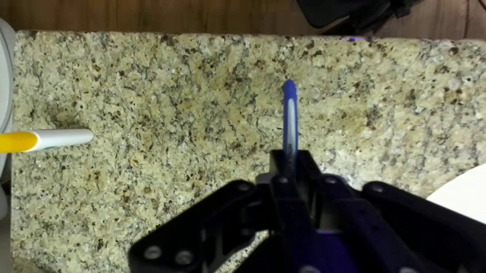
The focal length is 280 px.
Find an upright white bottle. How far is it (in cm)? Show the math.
Pixel: (65, 138)
Edge pixels: (45, 129), (47, 148)
Apparent size = √((47 − 45)² + (148 − 129)²) = 19 px
Physical size ≈ 2.1 cm
Depth = focal length × physical size / apparent size = 280 × 2.1 / 19 = 30.9 cm
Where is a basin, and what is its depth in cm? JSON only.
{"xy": [465, 199], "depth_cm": 30.3}
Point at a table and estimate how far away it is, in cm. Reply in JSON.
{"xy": [171, 94], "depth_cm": 35.9}
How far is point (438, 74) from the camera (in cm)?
30.0
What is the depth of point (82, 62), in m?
0.38
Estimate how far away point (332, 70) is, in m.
0.32
